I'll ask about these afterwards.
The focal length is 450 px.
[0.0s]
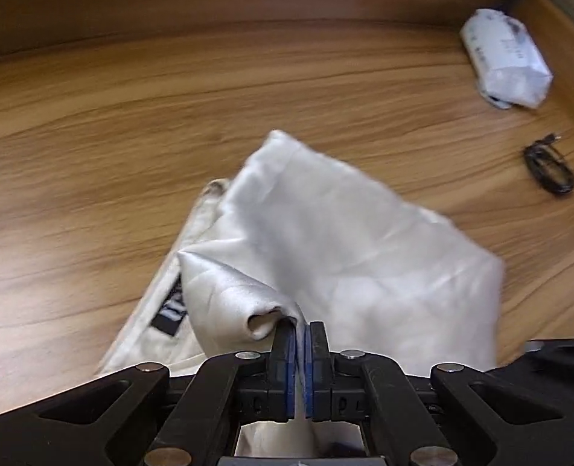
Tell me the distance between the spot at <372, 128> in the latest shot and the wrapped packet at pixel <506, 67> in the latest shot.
24.4 cm
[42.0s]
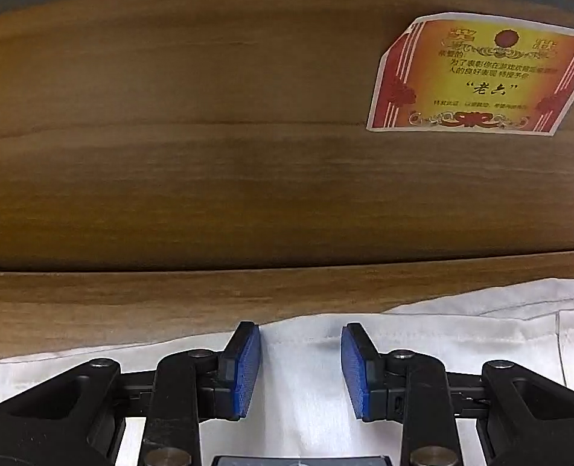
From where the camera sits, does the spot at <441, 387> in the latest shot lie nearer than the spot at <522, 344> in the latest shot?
yes
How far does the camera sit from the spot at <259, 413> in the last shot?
15.2 cm from the camera.
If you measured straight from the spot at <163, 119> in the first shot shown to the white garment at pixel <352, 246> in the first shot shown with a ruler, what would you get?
19.8 cm or so.
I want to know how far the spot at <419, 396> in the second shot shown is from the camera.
Roughly 8.6 cm from the viewpoint.
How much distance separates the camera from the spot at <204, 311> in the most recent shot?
It's roughly 17.9 cm from the lens.
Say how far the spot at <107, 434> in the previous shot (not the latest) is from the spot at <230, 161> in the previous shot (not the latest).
roughly 32.2 cm
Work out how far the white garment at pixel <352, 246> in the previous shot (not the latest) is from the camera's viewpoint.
About 33.7 cm.
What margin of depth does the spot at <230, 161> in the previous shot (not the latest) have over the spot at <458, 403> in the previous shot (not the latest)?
Estimated 29.4 cm.
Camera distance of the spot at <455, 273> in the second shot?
That's 19.0 cm.
